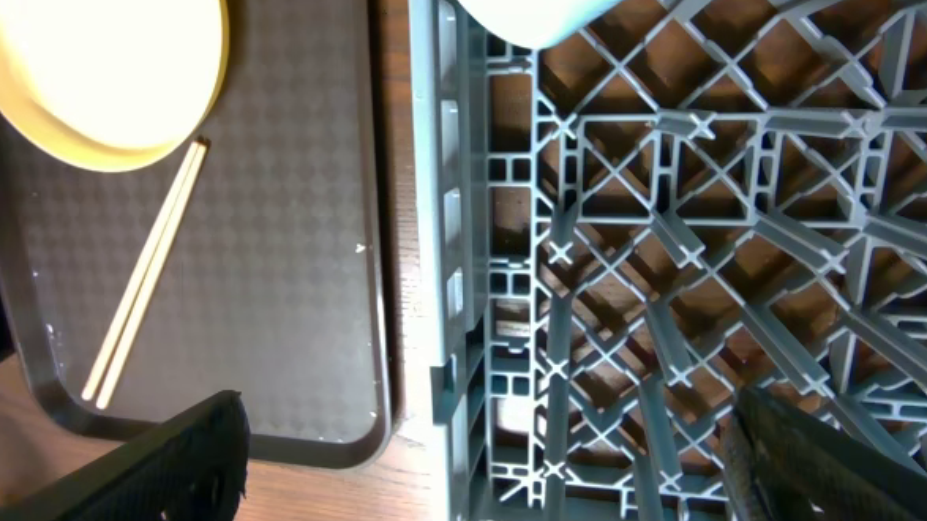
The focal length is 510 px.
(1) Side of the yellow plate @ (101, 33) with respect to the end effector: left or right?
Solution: The yellow plate @ (101, 33)? left.
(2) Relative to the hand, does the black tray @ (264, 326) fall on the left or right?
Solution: The answer is left.
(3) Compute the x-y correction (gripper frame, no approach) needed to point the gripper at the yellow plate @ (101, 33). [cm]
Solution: You'd move 24.1 cm to the left and 6.0 cm up.
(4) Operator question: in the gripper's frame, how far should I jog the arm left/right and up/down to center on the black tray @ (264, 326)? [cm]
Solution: The sideways and vertical offset from the gripper's axis to the black tray @ (264, 326) is 15.3 cm to the left and 13.1 cm down.
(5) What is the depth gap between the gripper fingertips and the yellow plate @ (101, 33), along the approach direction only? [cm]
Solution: 27.5 cm along the approach axis.
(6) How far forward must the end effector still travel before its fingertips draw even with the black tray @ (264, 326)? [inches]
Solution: Looks like 9.1 in.
